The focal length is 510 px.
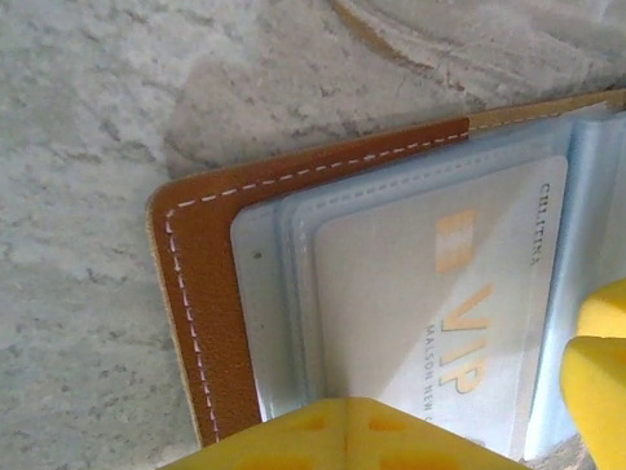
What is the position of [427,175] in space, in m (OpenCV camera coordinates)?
(0.019, -0.010, 0.084)

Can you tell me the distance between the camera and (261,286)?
80 millimetres

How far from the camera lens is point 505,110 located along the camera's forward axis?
0.311ft

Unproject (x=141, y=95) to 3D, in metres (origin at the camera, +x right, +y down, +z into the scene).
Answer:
(-0.022, -0.018, 0.067)

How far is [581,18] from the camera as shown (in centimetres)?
9.7

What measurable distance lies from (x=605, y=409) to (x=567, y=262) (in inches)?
1.33

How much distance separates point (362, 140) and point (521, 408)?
0.286 ft

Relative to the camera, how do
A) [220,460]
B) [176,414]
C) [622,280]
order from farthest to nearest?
[622,280] > [176,414] > [220,460]

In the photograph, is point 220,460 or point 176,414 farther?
point 176,414

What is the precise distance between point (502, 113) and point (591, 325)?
5.7 cm

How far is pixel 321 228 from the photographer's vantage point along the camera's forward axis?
78 millimetres

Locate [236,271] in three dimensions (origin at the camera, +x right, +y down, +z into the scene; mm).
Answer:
(-12, 6, 78)

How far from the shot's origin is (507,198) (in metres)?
0.095

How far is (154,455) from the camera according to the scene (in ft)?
0.301

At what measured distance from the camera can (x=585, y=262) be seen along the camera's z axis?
114 mm

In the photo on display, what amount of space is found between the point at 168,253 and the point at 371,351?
0.041 meters

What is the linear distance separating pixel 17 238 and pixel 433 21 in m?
0.070

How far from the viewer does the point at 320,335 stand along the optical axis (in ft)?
0.281

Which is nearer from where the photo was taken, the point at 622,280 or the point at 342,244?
the point at 342,244

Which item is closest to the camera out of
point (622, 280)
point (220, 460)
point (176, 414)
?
point (220, 460)

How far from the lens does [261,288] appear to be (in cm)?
8.0

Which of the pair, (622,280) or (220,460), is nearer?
(220,460)

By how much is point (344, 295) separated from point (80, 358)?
0.042m
